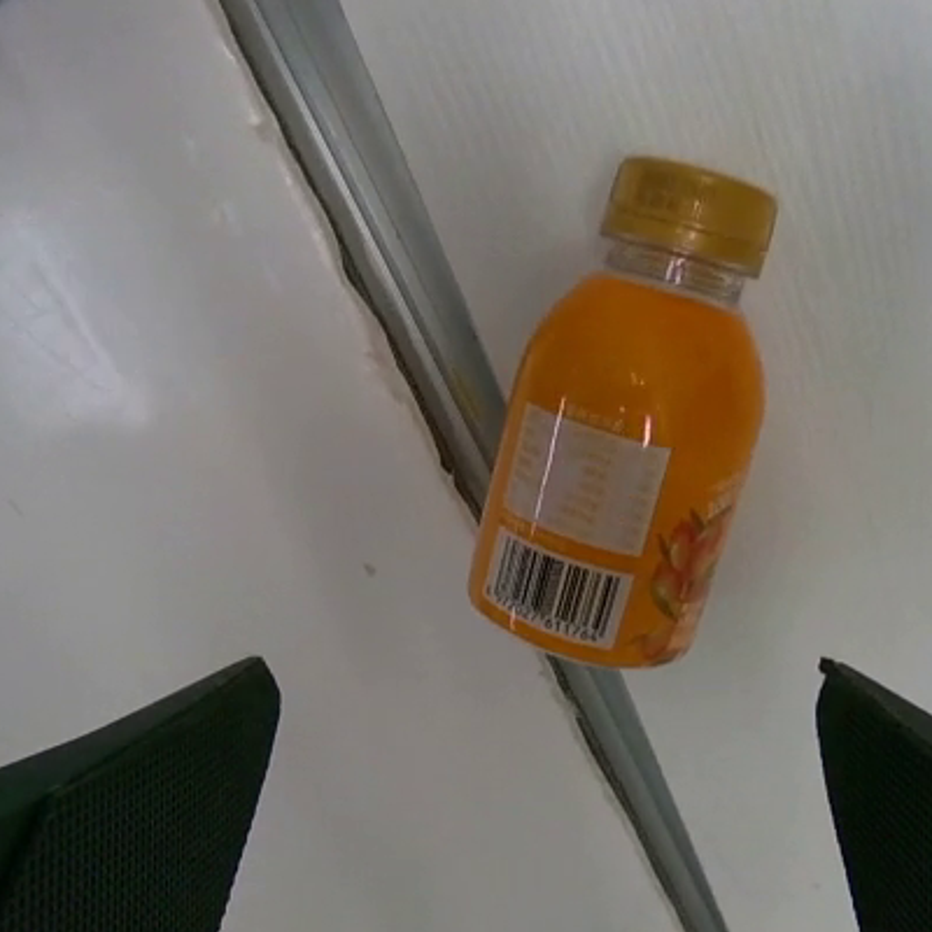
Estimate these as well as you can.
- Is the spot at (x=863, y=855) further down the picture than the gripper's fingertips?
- yep
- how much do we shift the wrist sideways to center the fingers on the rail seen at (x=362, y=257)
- 6.0 centimetres to the left
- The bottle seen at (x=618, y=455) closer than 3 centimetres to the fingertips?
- nope
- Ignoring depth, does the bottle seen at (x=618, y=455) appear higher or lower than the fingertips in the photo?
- higher
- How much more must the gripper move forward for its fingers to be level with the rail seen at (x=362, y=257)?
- 15.9 centimetres
